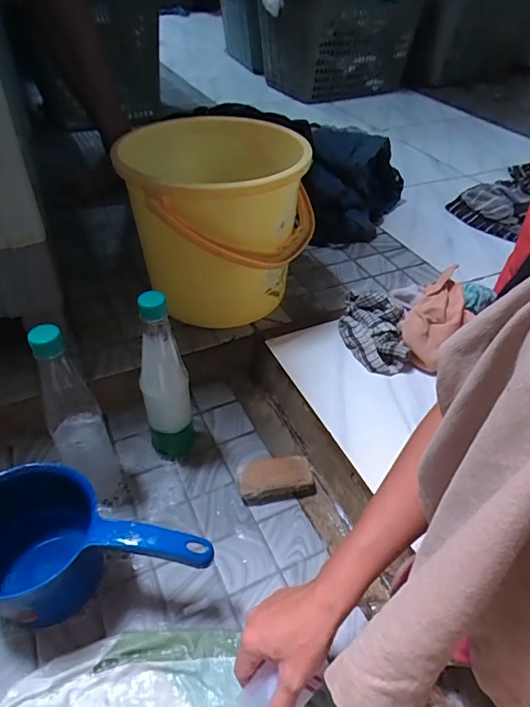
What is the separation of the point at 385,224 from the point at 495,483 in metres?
0.883

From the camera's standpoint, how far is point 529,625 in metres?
0.221

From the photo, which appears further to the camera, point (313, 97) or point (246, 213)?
point (313, 97)

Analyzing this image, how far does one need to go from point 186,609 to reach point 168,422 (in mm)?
213

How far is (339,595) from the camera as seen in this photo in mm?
385

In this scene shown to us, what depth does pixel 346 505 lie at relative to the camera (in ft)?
1.976

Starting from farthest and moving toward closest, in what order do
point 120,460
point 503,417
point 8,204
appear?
point 120,460
point 8,204
point 503,417

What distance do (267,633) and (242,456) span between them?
289 mm

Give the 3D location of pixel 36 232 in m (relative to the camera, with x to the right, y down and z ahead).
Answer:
(-0.293, -0.155, 0.609)

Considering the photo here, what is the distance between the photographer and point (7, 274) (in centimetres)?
61.3

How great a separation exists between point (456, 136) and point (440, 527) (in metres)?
1.474

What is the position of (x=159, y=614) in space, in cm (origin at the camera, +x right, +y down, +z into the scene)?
(-11.5, 28.4, 51.8)

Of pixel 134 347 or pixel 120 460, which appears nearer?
pixel 120 460

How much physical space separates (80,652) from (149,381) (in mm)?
288

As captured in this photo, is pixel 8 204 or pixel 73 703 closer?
pixel 73 703

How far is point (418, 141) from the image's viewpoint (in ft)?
4.688

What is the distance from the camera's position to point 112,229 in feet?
3.579

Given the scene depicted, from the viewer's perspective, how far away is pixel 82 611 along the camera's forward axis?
0.515 m

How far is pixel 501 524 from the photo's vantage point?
7.08 inches

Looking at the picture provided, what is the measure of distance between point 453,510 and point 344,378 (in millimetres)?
446

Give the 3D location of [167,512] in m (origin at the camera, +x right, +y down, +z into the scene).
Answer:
(-0.125, 0.203, 0.606)

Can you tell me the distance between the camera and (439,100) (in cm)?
172.3

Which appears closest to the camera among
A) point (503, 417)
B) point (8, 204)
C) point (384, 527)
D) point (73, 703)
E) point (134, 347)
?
point (503, 417)
